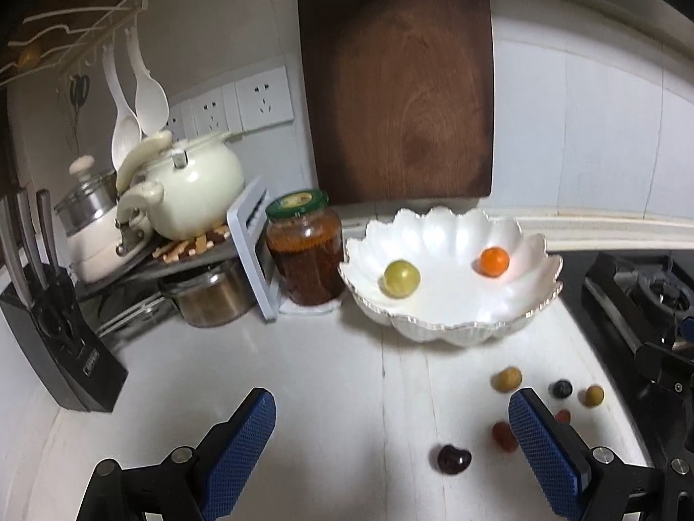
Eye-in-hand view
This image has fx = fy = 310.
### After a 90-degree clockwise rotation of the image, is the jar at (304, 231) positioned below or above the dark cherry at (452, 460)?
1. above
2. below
1.

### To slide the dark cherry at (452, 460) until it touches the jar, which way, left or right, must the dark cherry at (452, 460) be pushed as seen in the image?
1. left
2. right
1.

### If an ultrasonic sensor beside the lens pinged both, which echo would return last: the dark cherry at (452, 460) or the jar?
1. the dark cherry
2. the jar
2.

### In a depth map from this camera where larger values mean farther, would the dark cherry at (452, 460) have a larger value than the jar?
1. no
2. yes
1.

